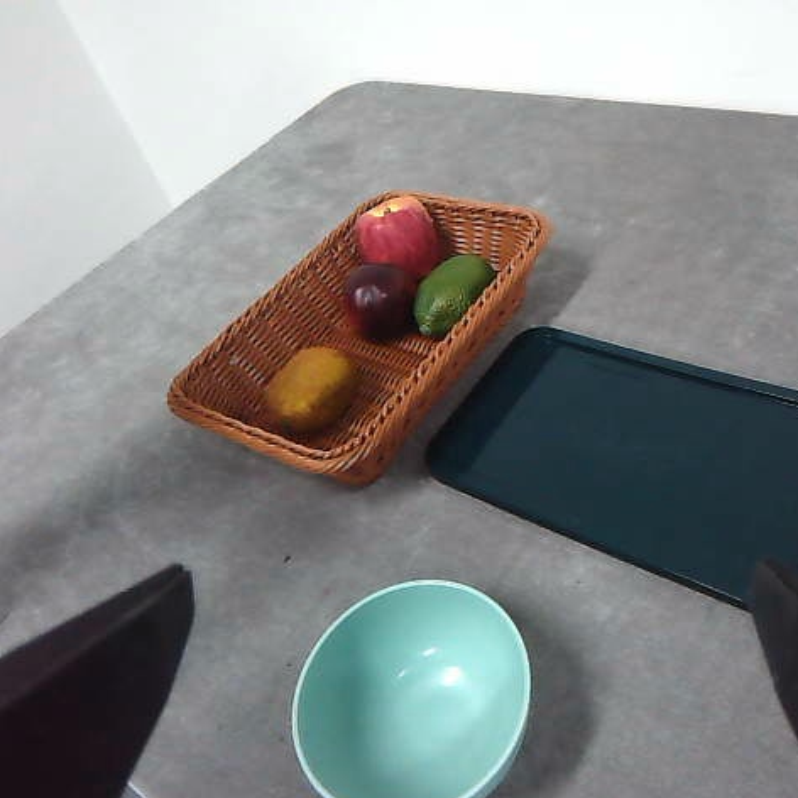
Should the camera pan left to bring the dark teal rectangular tray at pixel (692, 472) to the centre of the shot? Answer: no
Taking max over x of the image's centre point and the dark teal rectangular tray at pixel (692, 472), which would be picked, the centre or the object? Answer: the object
